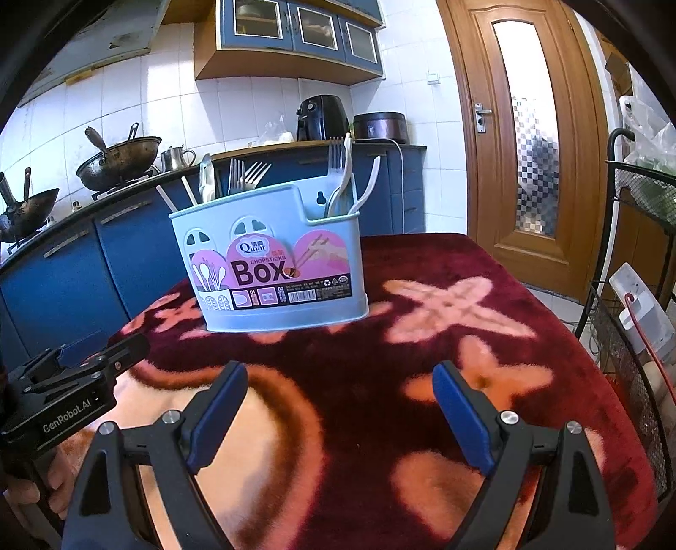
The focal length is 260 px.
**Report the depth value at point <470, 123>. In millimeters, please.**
1066 mm

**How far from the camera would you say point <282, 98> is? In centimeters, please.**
113.1 cm

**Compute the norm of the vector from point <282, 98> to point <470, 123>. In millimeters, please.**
1056 mm

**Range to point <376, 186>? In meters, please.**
1.131 m

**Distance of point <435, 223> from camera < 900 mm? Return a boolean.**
False

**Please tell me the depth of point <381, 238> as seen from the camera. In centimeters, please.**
48.6 cm

